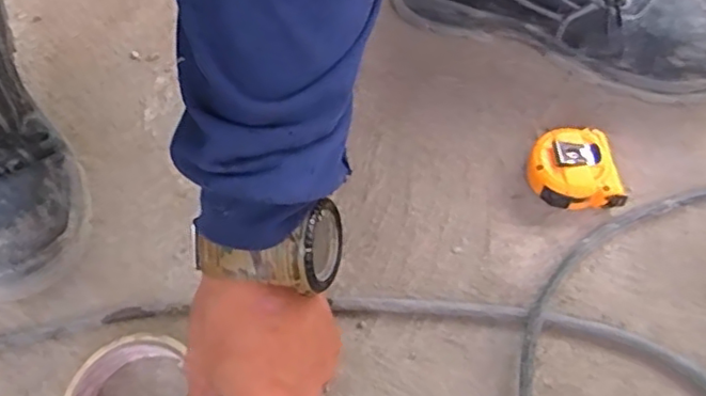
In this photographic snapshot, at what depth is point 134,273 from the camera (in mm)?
475

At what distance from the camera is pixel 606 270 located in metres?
0.451

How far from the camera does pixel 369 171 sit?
50.2cm

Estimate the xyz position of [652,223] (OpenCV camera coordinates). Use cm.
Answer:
(21.1, 1.8, 46.4)

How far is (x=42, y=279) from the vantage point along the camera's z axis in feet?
1.436

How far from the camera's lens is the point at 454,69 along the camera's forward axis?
552mm

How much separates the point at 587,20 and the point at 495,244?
18.0cm

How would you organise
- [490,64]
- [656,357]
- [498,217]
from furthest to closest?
[490,64] > [498,217] > [656,357]

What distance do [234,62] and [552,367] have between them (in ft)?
0.944

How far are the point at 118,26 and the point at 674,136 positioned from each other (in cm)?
48.4

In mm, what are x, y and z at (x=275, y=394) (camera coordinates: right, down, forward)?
(-39, 98, 332)

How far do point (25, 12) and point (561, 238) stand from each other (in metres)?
0.523

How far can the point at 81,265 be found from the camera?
0.476 m

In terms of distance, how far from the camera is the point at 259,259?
1.064 ft

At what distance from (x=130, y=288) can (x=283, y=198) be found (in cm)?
21.8

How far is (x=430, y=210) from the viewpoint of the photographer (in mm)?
481

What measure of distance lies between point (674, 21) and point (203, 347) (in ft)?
1.293

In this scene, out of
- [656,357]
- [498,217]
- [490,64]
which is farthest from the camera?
[490,64]

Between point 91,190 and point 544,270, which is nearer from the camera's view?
point 544,270

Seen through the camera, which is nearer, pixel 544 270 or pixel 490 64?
pixel 544 270

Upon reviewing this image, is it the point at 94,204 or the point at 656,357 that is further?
the point at 94,204

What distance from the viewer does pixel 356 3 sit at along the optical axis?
0.247 m

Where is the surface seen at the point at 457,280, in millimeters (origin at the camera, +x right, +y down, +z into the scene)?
(72, 56, 453)
